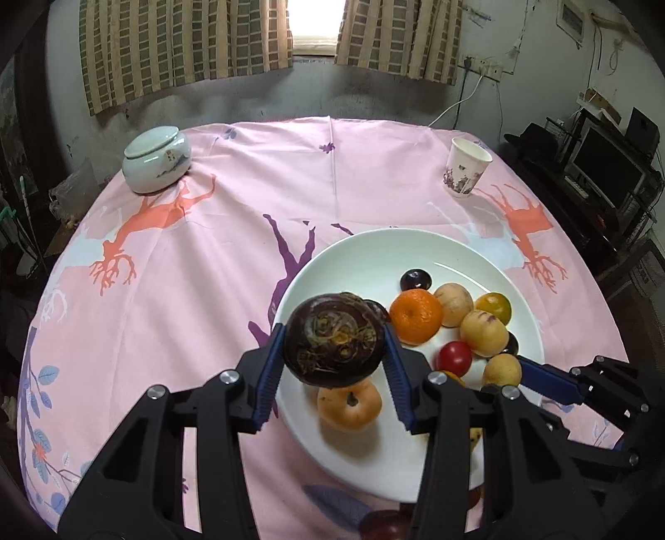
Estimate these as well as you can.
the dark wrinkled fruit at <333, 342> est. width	0.043 metres
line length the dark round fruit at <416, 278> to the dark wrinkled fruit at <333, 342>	0.156 metres
